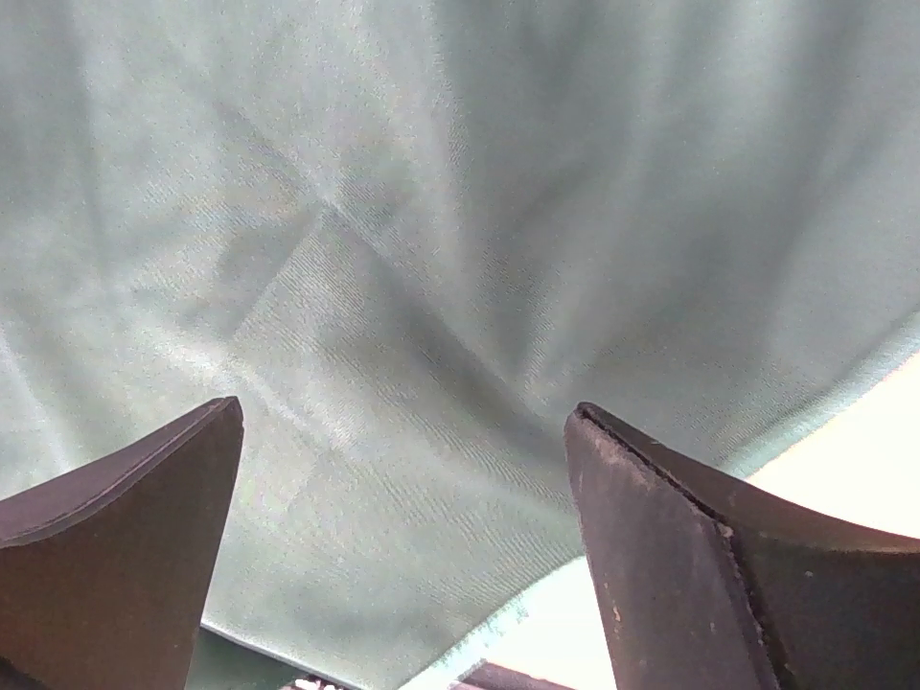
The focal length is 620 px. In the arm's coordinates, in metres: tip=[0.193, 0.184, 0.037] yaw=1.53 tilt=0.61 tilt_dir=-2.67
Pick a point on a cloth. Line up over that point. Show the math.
Cloth: at (402, 244)
Going straight down, the gripper lands at: (436, 366)
Gap right in the picture ≈ -0.009 m
Gap up in the picture ≈ 0.035 m
Picture right, in the arm's axes = (cos(yaw), sin(yaw)) = (cos(1.53), sin(1.53)) = (0.041, 0.999)
Picture up, in the arm's axes = (-sin(yaw), cos(yaw)) = (-0.999, 0.041)
Move = gap right * picture right + gap up * picture up = -0.009 * (0.041, 0.999) + 0.035 * (-0.999, 0.041) = (-0.035, -0.008) m
Goal = tip + move = (0.193, 0.184) + (-0.035, -0.008) = (0.158, 0.176) m
Length of the move = sqrt((-0.035)^2 + (-0.008)^2) = 0.036 m
Lined up before the move (within 0.02 m)? 0.036 >= 0.02, so no
